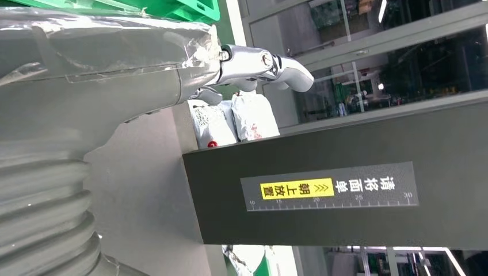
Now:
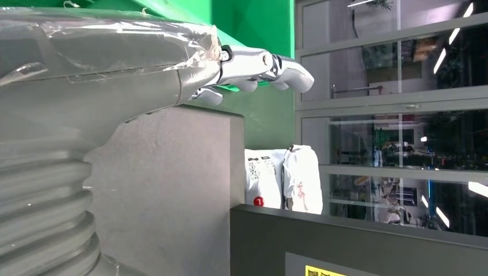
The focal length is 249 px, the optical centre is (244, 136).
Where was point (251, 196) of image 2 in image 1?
[204, 143]
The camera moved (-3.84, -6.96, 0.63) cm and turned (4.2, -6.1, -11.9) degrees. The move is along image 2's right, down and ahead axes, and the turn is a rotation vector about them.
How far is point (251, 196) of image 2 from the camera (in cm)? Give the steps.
In image 1: (204, 143)
Lens distortion: small
With the camera's turn undone = (204, 143) rotated by (-4.2, 6.1, 11.9) degrees = (228, 155)
Disparity in y = 155 - 196 = -41 px
Pixels from centre = 155 - 136 = 19 px
Depth = (focal length * move down - pixels from centre * move ahead) / disparity = (249 * (-6.96) - 19 * 0.63) / (-41) = (-1733.04 - 11.97) / (-41) = -1745.01 / (-41) = 42.6 cm
